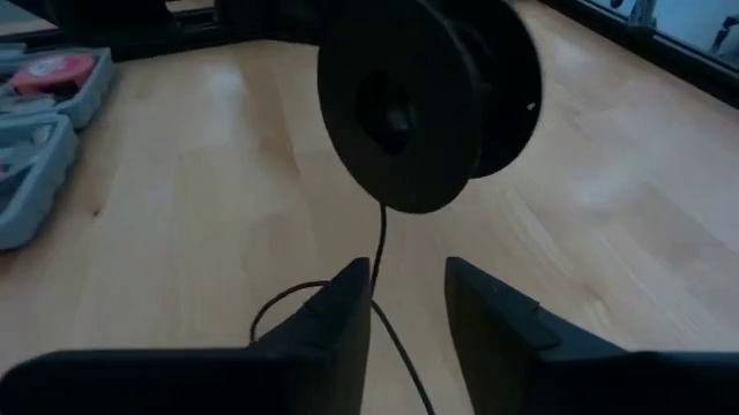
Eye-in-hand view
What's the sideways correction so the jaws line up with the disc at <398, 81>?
left by 0.3 cm
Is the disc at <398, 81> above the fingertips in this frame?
yes
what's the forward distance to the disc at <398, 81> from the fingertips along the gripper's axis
roughly 1.6 cm
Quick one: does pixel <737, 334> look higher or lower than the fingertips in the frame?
lower
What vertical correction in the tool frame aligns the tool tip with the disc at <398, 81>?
up by 5.2 cm
